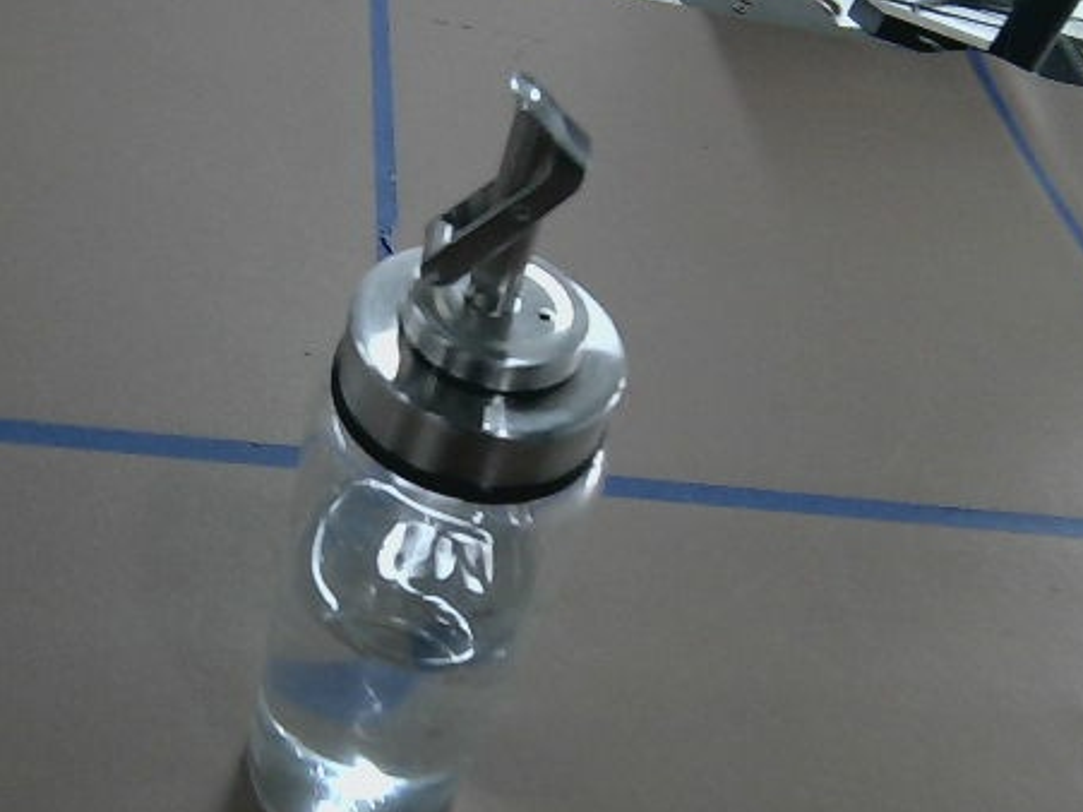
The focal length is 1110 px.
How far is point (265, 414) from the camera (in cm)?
39.3
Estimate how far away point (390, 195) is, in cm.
49.6
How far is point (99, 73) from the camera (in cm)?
50.1
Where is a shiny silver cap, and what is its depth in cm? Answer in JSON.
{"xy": [476, 378], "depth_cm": 18.6}
